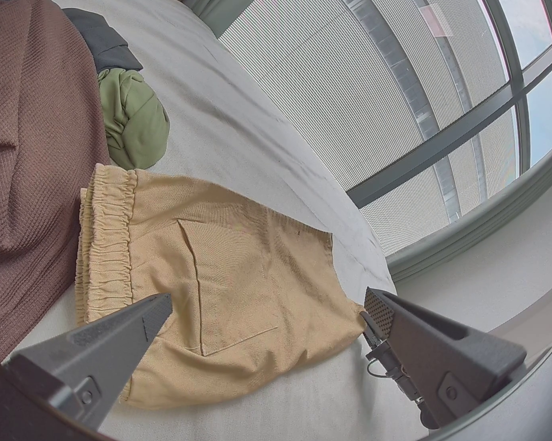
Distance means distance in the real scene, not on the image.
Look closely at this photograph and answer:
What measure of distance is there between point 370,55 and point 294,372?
135.8 cm

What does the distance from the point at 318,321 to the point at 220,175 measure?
0.267 meters

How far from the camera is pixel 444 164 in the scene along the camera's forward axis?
3.966 feet

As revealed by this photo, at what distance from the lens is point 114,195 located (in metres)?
0.123

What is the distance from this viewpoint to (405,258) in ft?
5.387

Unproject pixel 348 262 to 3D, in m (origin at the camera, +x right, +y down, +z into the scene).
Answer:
(0.221, 0.132, 0.620)

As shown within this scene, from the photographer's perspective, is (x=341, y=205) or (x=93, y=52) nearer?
(x=93, y=52)

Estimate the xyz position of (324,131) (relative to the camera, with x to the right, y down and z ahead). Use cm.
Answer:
(30.8, -54.8, 119.1)

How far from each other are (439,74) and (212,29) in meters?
1.357

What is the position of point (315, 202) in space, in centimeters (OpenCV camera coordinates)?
(12.1, -5.5, 63.0)

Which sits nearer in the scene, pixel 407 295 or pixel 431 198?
pixel 431 198

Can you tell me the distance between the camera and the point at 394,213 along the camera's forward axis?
1.493 metres

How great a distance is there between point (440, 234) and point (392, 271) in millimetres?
525

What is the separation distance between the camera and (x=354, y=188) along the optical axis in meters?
1.475

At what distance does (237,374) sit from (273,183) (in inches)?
14.12

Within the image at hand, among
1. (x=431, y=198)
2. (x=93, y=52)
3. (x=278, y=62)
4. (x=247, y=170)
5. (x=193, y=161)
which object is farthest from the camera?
(x=431, y=198)

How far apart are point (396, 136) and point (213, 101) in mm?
1278

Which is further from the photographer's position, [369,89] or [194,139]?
[369,89]

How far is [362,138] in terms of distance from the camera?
121.7cm

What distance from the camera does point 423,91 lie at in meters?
0.973

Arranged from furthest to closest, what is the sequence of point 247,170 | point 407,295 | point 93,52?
point 407,295 > point 247,170 > point 93,52

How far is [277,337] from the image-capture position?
20.9 centimetres

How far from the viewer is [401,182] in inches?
51.27
